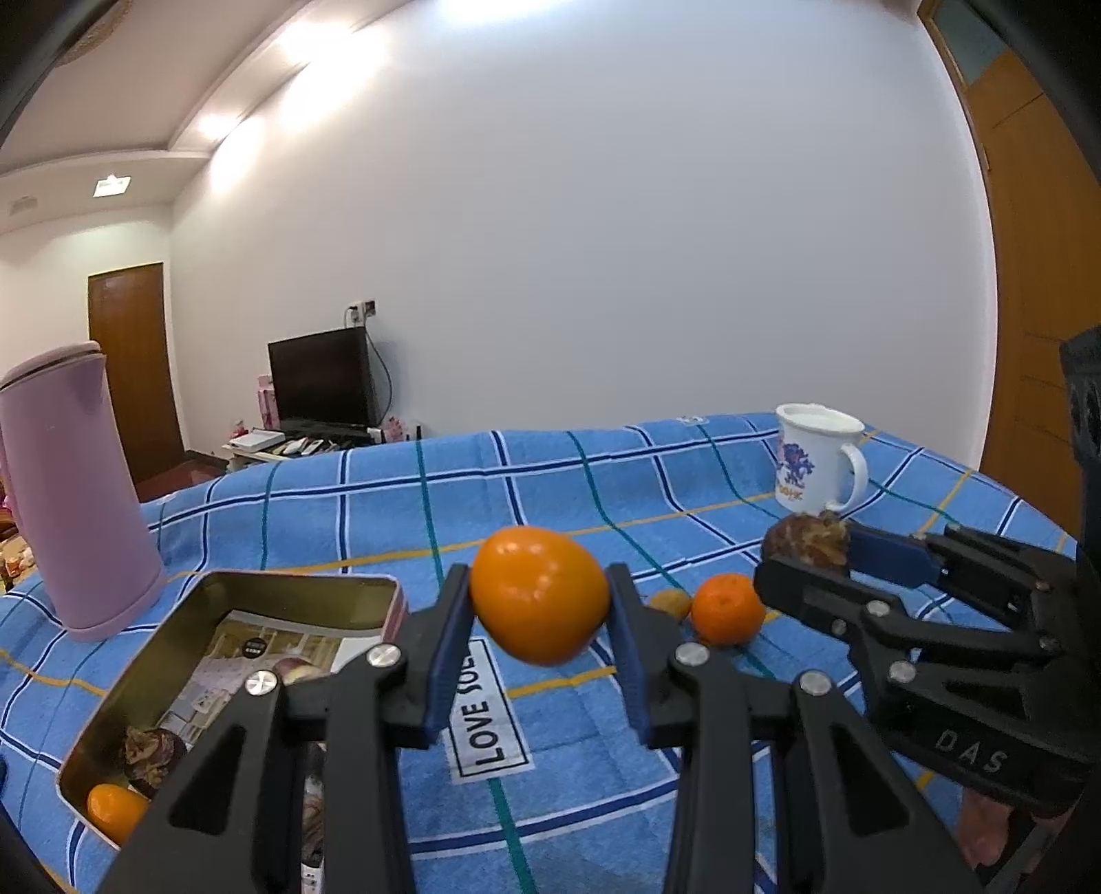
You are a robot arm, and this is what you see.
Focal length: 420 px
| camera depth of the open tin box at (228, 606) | 22.4 centimetres |
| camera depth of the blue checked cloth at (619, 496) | 40.4 centimetres |
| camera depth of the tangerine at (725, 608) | 21.3 centimetres |
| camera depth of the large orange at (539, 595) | 9.6 centimetres |
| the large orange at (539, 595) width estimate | 3.7 centimetres |
